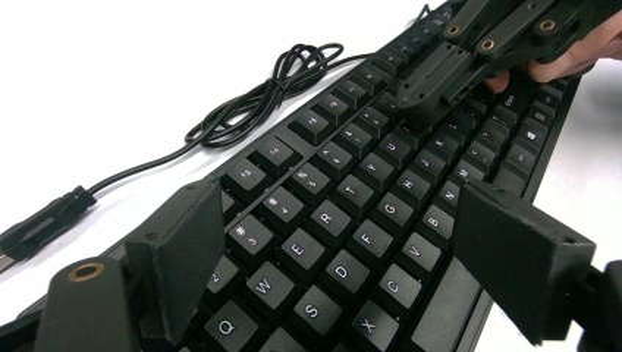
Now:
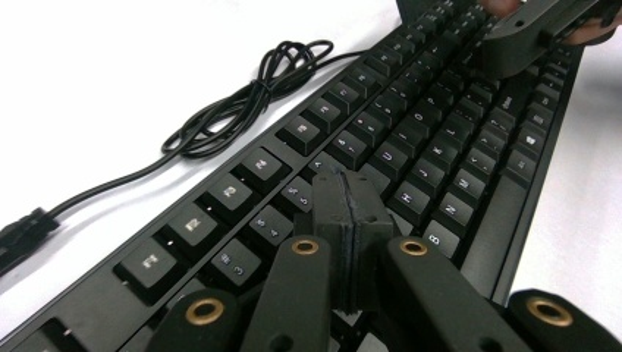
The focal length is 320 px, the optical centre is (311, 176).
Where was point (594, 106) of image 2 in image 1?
[600, 106]
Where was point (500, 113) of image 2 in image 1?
[502, 110]
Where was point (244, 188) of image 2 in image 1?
[258, 171]
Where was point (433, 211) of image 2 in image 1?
[433, 197]
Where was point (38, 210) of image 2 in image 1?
[79, 187]
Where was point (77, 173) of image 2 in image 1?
[110, 159]
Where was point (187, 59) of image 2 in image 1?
[208, 60]
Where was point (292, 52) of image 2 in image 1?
[305, 54]
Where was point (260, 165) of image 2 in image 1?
[273, 152]
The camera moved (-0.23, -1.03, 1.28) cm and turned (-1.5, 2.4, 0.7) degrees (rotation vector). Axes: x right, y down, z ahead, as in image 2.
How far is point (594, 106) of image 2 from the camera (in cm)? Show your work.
Match in image 1: (600, 106)
Lens distortion: small
With the camera's turn undone = (600, 106) rotated by (1.5, -2.4, -0.7) degrees = (577, 96)
Shift in x = 577 - 594 = -17 px
Pixels from centre = 577 - 311 = 266 px
Depth = (focal length * move right - pixels from centre * move ahead) / shift = (320 * (-0.23) - 266 * 1.28) / (-17) = (-73.6 - 340.48) / (-17) = -414.08 / (-17) = 24.4 cm
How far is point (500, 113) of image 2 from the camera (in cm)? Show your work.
Match in image 1: (502, 110)
Lens distortion: small
With the camera's turn undone = (502, 110) rotated by (1.5, -2.4, -0.7) degrees = (484, 101)
Shift in x = 484 - 500 = -16 px
Pixels from centre = 484 - 311 = 173 px
Depth = (focal length * move right - pixels from centre * move ahead) / shift = (320 * (-0.23) - 173 * 1.28) / (-16) = (-73.6 - 221.44) / (-16) = -295.04 / (-16) = 18.4 cm
